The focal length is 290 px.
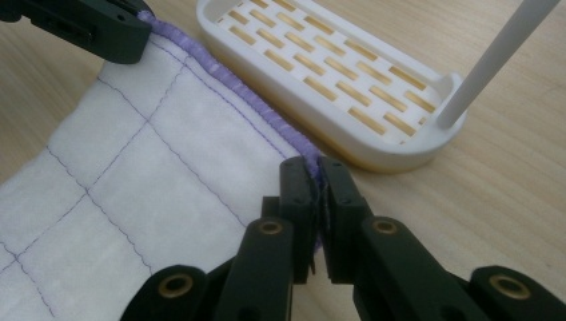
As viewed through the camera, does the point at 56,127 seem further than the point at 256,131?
Yes

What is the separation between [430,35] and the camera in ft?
0.603

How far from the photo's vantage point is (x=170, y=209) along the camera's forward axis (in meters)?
0.128

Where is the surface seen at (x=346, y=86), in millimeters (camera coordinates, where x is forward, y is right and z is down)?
(159, 35, -40)

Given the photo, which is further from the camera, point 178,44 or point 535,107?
point 535,107

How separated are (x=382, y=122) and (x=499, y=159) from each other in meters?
0.064

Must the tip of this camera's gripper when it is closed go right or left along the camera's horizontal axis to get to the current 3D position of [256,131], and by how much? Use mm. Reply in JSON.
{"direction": "left", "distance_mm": 19}

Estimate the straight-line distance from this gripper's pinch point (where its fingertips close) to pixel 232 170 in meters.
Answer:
0.029

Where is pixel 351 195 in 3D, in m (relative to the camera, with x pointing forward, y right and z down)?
(0.078, 0.019, 0.010)

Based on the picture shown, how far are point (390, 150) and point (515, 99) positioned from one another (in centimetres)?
9.5

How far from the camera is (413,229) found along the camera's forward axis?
138 millimetres

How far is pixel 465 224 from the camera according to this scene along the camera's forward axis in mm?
138

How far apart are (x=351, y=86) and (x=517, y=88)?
96mm

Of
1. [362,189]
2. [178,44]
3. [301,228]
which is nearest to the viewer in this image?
[301,228]

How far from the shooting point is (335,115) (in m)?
0.139

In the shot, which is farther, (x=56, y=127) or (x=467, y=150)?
(x=56, y=127)

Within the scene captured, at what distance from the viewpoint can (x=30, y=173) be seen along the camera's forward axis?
0.166 metres

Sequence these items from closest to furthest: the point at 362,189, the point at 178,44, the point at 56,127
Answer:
the point at 178,44 < the point at 362,189 < the point at 56,127

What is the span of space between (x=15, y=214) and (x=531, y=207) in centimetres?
26.5

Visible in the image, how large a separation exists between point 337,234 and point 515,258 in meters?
0.110

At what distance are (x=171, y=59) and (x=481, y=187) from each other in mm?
156

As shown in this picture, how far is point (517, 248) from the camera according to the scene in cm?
13.2

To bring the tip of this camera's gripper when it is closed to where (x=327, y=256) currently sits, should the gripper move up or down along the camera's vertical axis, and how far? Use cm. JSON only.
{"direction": "down", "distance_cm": 1.9}

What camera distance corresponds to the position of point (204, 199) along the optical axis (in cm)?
12.2

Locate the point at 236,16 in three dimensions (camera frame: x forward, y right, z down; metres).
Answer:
(0.186, -0.029, -0.092)

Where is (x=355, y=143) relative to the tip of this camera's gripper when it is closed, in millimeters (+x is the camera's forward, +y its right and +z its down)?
(24, 26, -14)

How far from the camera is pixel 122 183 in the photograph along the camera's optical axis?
0.142 metres
